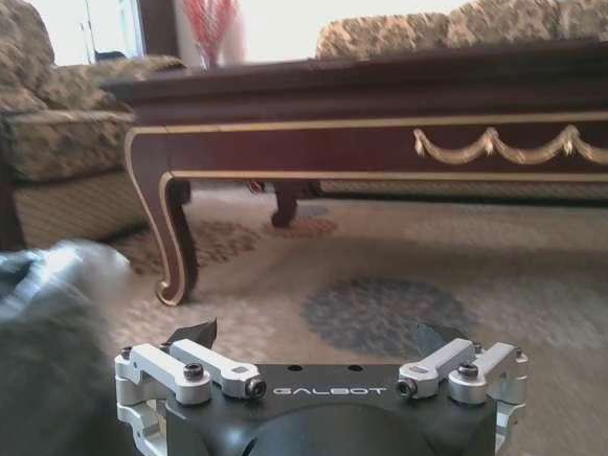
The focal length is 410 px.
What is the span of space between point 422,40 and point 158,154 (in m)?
1.867

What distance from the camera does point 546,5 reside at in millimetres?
2055

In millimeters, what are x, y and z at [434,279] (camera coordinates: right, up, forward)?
(329, -131, 1035)

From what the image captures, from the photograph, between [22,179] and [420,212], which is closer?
[22,179]

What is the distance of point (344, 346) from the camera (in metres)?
0.756

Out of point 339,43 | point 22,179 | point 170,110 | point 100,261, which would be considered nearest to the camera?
point 100,261

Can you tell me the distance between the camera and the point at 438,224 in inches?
60.08

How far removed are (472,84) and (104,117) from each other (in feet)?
3.551

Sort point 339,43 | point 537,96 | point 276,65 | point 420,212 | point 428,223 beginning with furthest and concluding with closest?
point 339,43 > point 420,212 > point 428,223 > point 276,65 > point 537,96

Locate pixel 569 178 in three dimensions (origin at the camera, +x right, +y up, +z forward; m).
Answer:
(0.405, 0.076, 0.628)

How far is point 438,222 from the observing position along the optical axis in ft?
5.111

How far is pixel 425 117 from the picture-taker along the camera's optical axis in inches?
26.03

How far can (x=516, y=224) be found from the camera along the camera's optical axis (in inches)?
58.43

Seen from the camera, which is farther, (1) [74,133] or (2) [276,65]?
(1) [74,133]

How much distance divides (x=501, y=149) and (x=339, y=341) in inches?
17.23

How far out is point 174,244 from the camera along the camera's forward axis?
894 mm

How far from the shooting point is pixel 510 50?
22.69 inches

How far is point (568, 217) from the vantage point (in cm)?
154.6

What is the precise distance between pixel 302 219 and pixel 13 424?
144.5cm

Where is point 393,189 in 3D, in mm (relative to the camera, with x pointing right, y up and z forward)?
(410, 175, 1882)

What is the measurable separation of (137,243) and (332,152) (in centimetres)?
95.0

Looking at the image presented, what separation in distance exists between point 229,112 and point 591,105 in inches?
22.69

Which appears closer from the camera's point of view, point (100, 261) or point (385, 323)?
point (100, 261)
